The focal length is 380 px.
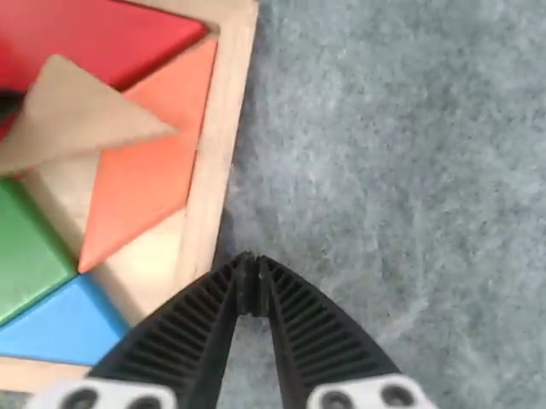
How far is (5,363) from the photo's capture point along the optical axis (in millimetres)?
107

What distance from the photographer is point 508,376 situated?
5.46 inches

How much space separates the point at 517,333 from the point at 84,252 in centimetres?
14.7

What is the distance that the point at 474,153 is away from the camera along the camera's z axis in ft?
0.44

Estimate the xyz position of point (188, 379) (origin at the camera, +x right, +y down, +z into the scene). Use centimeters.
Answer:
(-1.8, 3.4, 7.5)

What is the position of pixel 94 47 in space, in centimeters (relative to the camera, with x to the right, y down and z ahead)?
(-5.2, -4.4, 10.8)

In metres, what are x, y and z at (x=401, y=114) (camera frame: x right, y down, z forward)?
(0.040, -0.030, 0.130)

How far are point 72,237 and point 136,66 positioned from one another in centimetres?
5.3

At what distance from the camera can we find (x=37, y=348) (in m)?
0.11

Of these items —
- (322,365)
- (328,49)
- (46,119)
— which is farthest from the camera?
(328,49)

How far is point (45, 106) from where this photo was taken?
4.02 inches

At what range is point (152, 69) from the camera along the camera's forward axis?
0.11m

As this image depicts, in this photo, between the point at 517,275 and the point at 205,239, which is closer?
the point at 205,239

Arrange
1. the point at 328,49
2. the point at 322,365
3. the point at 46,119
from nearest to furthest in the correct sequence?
the point at 322,365, the point at 46,119, the point at 328,49

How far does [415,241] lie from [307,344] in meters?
0.06

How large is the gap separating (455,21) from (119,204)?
0.409 feet

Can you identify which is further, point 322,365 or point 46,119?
point 46,119

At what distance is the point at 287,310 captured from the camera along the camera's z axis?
9.8 cm

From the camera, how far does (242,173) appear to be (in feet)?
0.40

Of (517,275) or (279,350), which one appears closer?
(279,350)

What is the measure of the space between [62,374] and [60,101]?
0.08 metres

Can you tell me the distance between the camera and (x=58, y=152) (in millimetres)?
102
